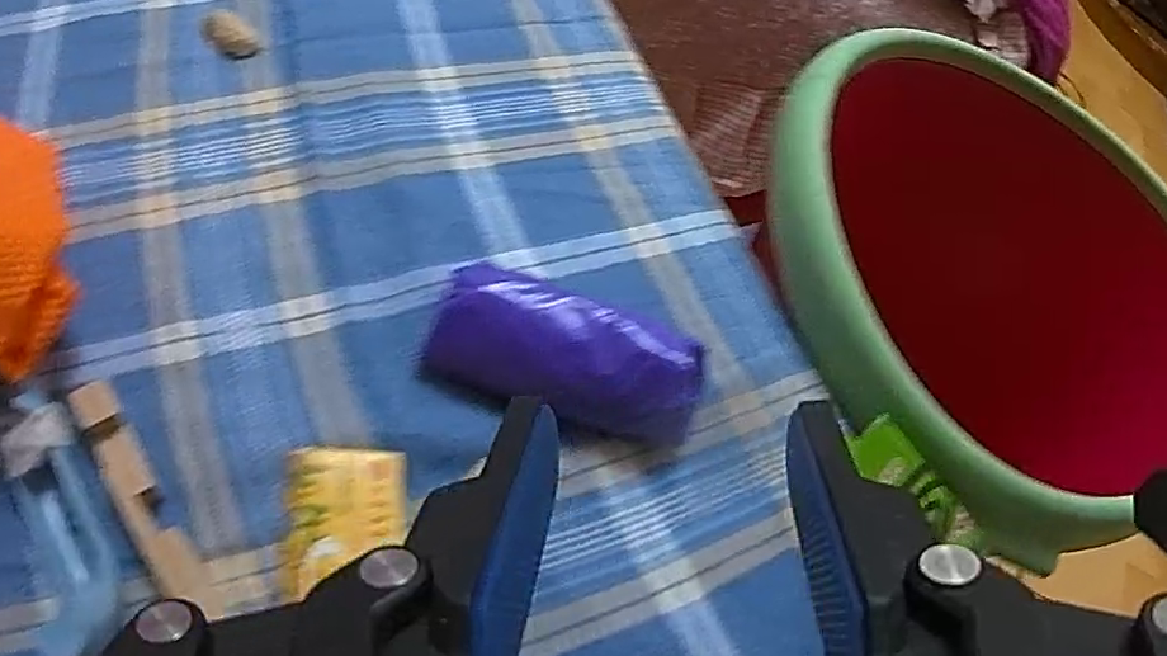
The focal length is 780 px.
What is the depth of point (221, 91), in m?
0.231
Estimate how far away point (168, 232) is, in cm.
19.3
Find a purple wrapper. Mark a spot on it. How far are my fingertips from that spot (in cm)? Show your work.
Where the fingertips would meet: pixel (681, 423), depth ~ 13.1 cm
Purple wrapper: pixel (610, 368), depth ~ 19.8 cm
Ahead = object depth - fingertip depth = 19.8 - 13.1 = 6.7 cm
Right of the fingertips ~ -1.8 cm
Down from the fingertips ~ 0.3 cm
Straight-line distance = sqrt(ahead**2 + right**2 + down**2) = sqrt(6.7**2 + (-1.8)**2 + 0.3**2) = 6.9 cm
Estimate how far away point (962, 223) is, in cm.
43.2
